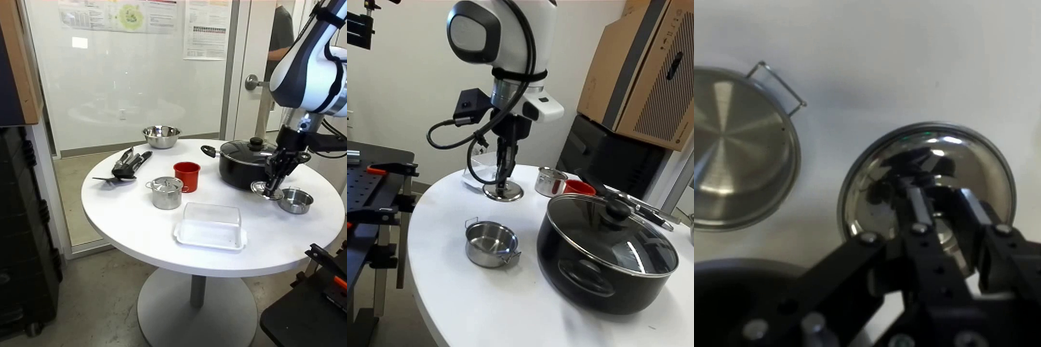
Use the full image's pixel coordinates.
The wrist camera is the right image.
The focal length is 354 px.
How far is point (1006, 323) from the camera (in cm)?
8.7
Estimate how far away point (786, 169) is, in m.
0.229
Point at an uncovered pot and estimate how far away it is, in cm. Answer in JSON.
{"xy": [706, 145], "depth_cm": 22.6}
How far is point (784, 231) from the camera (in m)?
0.274
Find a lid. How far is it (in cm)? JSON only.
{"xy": [974, 166], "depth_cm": 19.0}
